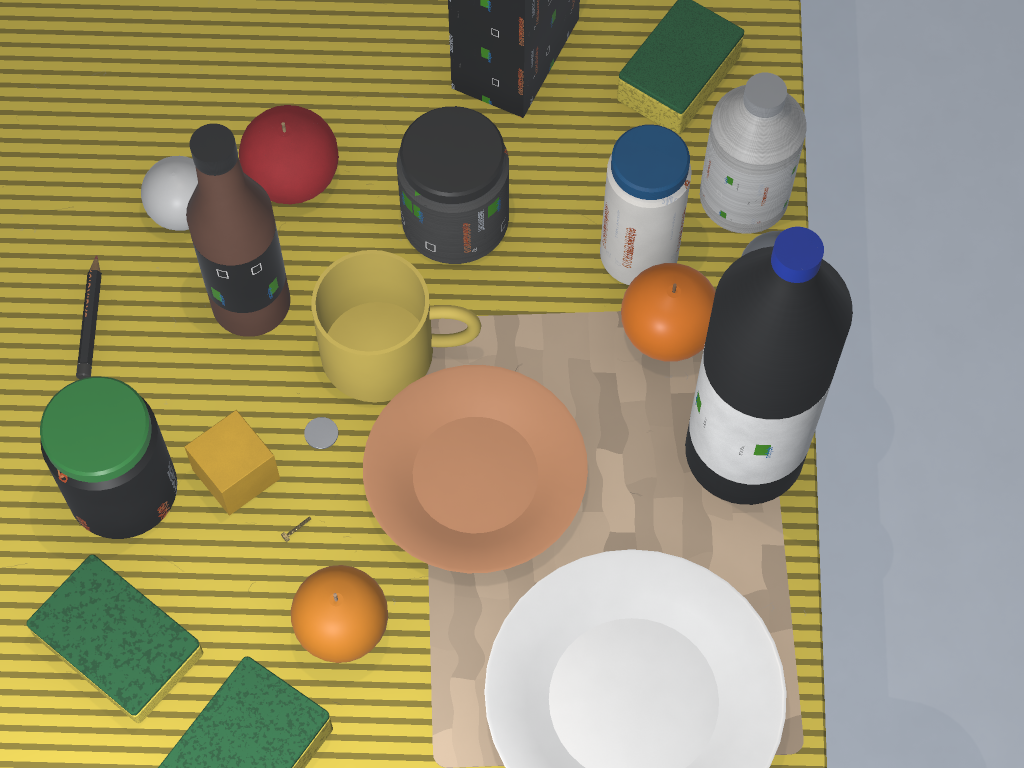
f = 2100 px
how far between the jar at column 644, row 201 and the pencil at column 89, row 321 Answer: 0.43 metres
Identify whichever of the jar at column 644, row 201 and the surface at column 1018, row 122 lies farther from the camera. Answer: the surface at column 1018, row 122
Looking at this photo, what's the depth of the ball at column 169, row 191? Answer: 1.57 metres
I need to know which of the surface at column 819, row 127 and the pencil at column 89, row 321 is farther from the camera. Answer: the surface at column 819, row 127
quick q: the surface at column 399, row 242 farther from cam than the surface at column 823, row 475? Answer: no
Find the distance between the surface at column 555, row 712 and the camera. Answer: 1.45 metres
Give me the depth of the surface at column 195, row 329. Answer: 1.58 metres
Range to the surface at column 421, row 205? Answer: 1.53 metres
